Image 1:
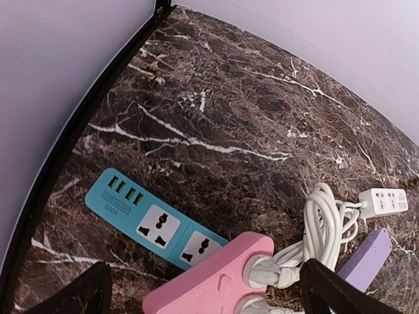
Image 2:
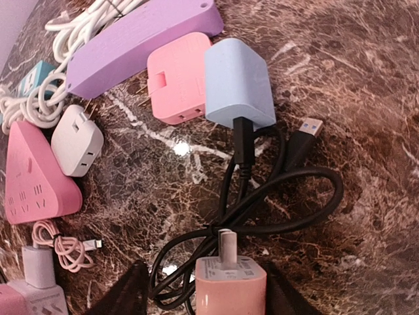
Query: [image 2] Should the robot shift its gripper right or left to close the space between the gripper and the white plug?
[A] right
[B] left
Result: B
